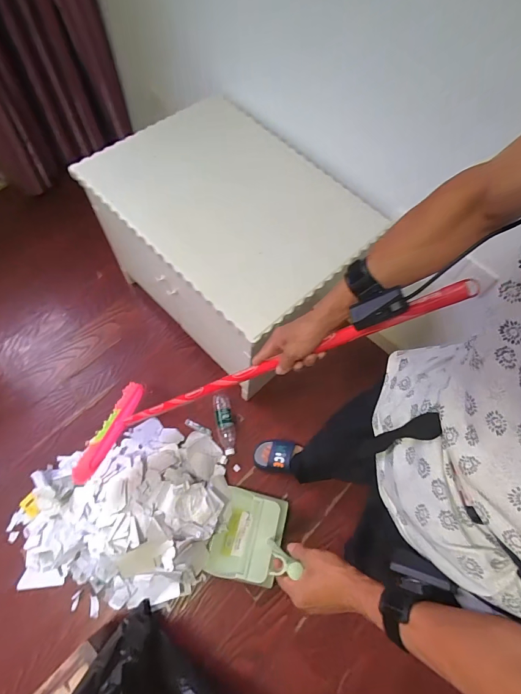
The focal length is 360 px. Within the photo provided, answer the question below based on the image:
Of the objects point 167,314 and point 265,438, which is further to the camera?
point 167,314

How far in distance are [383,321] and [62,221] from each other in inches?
72.15

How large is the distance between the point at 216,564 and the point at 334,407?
0.668 metres

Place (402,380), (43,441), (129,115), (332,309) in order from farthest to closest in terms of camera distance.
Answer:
1. (129,115)
2. (43,441)
3. (332,309)
4. (402,380)

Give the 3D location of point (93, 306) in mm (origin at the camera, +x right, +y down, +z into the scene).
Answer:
(-716, -167, 1558)

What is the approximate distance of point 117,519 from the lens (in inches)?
42.11

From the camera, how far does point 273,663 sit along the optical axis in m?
1.048

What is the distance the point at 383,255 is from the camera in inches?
17.76

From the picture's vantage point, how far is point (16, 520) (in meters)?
1.174

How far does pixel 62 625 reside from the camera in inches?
41.62

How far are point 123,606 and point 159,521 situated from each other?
28.4 centimetres

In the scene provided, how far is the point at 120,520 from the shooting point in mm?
1069

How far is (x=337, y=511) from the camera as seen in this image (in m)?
1.246

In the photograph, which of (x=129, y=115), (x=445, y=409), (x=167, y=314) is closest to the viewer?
(x=445, y=409)

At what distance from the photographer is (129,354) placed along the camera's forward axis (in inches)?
58.63

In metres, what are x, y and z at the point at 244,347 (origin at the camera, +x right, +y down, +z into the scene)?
(-0.044, 0.005, 1.021)

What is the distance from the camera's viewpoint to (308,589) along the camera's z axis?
1.475ft

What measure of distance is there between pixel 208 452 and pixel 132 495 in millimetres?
300

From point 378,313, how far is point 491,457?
218 millimetres

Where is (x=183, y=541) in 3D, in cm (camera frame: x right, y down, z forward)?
(-24.4, 61.6, 109.5)

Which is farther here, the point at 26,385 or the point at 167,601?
the point at 26,385

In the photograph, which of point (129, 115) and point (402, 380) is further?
point (129, 115)

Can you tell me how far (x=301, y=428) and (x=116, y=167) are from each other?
1108 millimetres
